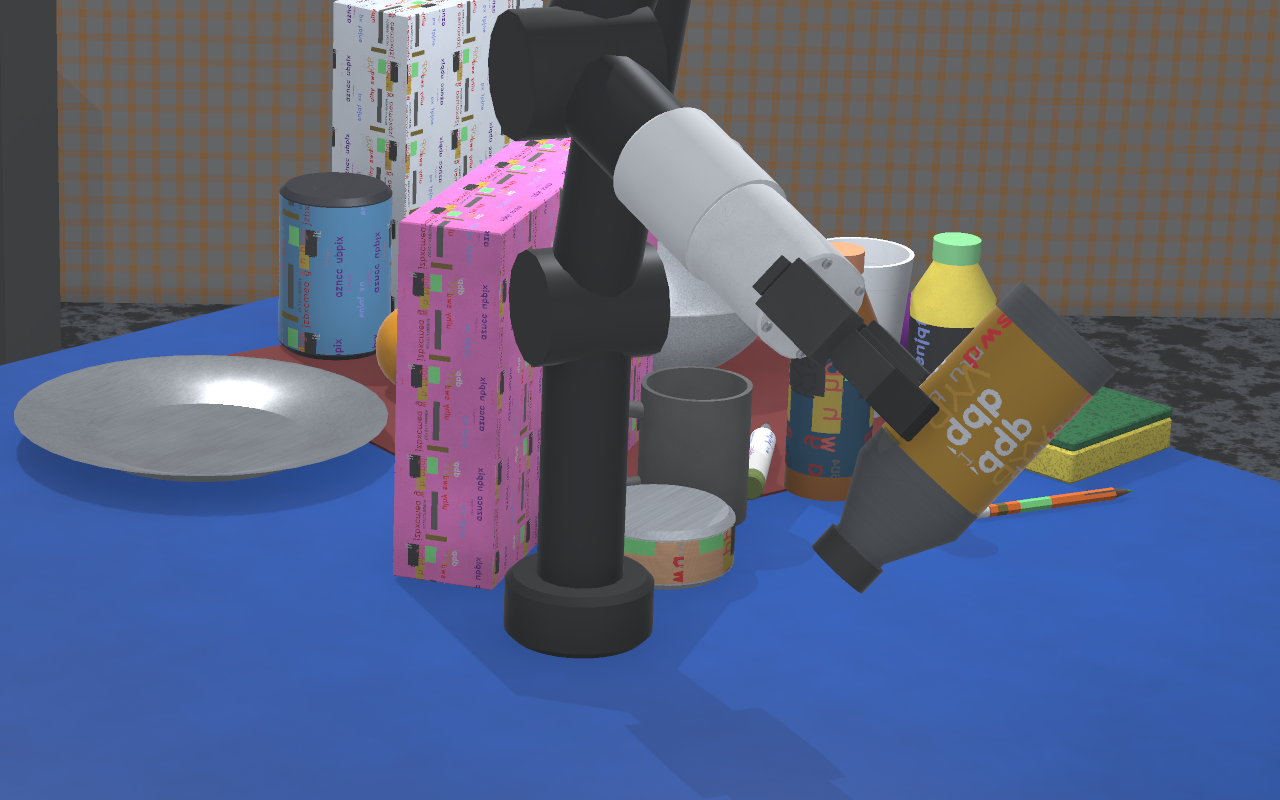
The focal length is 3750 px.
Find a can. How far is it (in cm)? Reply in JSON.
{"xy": [679, 534], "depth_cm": 209.4}
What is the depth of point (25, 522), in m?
2.169
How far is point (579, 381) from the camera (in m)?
1.970
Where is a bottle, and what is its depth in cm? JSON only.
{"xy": [967, 437], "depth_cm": 158.2}
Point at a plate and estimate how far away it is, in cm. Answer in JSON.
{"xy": [200, 416], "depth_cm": 234.5}
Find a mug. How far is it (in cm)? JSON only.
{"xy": [695, 432], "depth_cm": 216.9}
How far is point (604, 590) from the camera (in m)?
2.006
